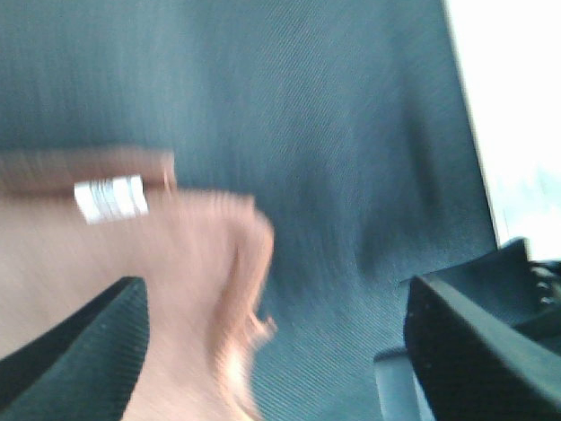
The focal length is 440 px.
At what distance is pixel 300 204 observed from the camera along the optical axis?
27.2 centimetres

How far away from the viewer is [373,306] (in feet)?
0.988

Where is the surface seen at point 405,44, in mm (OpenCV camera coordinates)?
(98, -130, 344)

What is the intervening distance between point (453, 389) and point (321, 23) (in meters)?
0.256

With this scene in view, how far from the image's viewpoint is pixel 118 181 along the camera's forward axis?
0.209 meters

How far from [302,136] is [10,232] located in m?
0.166

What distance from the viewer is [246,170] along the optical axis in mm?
250

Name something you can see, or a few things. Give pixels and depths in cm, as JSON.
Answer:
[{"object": "small white tag", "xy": [111, 197], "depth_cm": 20.6}]

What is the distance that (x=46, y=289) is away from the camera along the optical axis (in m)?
0.188

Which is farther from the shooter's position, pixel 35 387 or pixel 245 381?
pixel 245 381

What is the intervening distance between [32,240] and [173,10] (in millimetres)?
134

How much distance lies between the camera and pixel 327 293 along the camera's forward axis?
278 mm

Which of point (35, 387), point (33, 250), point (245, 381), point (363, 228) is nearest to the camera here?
point (35, 387)

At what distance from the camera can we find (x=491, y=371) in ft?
0.268

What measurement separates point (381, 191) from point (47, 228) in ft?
0.703

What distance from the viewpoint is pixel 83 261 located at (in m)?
0.197

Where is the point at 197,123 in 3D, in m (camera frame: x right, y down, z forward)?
(-0.045, -0.047, 0.235)

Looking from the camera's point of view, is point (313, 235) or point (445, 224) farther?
point (445, 224)
